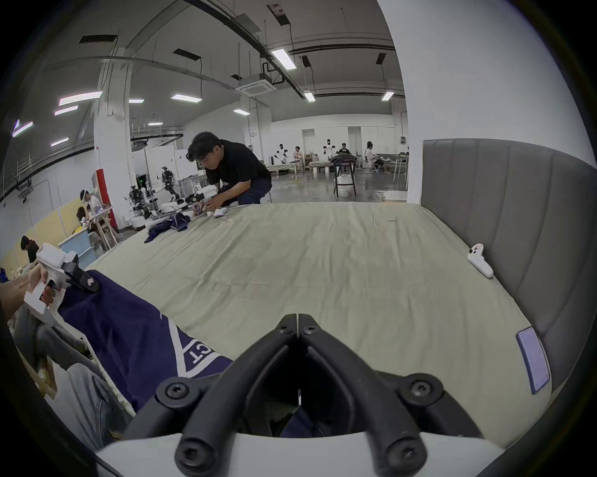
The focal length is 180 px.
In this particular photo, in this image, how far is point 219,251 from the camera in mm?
587

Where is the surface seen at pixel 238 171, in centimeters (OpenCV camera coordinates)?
(-46.0, -51.2, 124.0)

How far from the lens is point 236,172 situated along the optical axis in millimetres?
1244

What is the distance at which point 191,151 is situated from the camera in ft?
3.155

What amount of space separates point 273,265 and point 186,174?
6.025m

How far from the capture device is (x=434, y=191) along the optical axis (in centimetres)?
69.5

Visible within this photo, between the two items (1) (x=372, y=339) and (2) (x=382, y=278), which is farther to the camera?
(2) (x=382, y=278)

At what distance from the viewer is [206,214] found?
1.107 m

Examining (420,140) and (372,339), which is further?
(420,140)

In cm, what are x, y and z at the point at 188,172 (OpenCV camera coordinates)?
(-365.7, -220.2, 489.1)

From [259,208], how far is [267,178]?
608 millimetres

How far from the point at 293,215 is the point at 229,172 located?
76.1 cm

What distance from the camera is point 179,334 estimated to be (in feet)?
0.909

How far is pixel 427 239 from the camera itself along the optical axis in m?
0.519

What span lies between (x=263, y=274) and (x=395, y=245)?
1.358ft

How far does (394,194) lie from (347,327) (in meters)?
3.365

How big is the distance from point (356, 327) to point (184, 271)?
1.710 feet

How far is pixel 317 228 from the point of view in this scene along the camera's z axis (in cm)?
68.2

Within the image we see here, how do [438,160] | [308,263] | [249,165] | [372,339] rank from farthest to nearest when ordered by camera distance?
[249,165], [438,160], [308,263], [372,339]

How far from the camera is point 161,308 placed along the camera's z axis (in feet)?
1.122

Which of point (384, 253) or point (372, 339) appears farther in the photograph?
point (384, 253)

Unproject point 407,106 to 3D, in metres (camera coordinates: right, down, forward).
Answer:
(0.872, -1.060, 0.972)

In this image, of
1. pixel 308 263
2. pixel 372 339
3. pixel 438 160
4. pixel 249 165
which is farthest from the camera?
pixel 249 165
